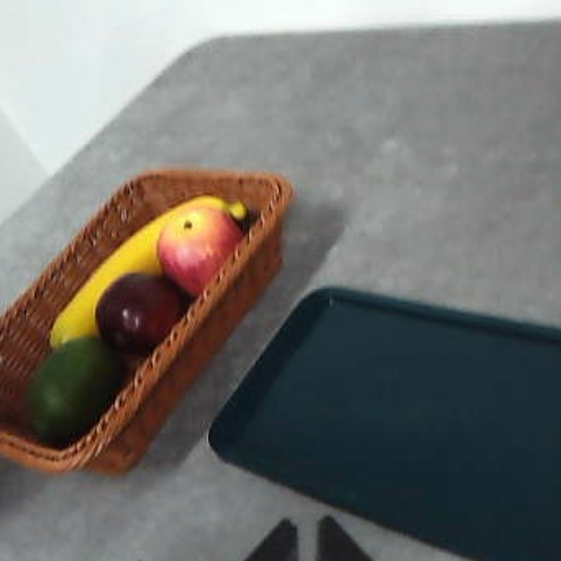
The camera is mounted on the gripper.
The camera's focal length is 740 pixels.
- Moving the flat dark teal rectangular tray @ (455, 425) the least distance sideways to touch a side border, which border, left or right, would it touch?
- Right.
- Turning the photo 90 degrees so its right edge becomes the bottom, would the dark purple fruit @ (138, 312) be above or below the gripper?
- Above.
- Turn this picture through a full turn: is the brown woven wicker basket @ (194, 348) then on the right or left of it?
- Left.
